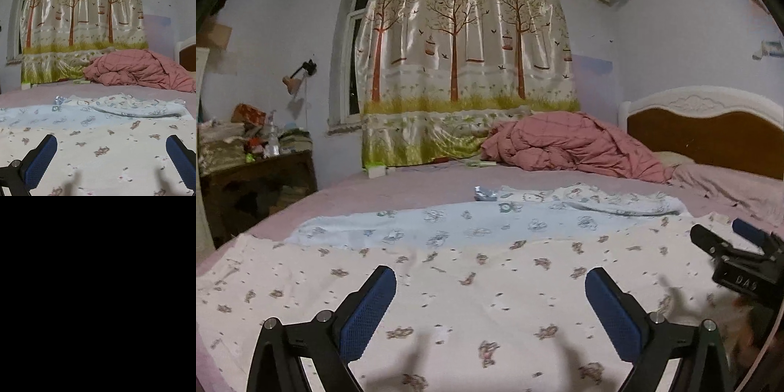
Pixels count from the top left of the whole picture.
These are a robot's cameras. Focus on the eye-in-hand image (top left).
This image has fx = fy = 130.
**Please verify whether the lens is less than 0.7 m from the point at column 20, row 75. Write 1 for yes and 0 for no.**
0

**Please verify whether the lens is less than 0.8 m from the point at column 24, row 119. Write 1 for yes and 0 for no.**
1

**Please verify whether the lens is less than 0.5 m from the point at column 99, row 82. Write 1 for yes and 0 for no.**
0

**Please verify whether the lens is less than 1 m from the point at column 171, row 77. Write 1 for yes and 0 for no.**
1

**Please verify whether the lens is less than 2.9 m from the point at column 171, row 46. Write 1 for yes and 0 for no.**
1

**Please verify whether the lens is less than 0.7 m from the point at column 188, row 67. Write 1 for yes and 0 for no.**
0

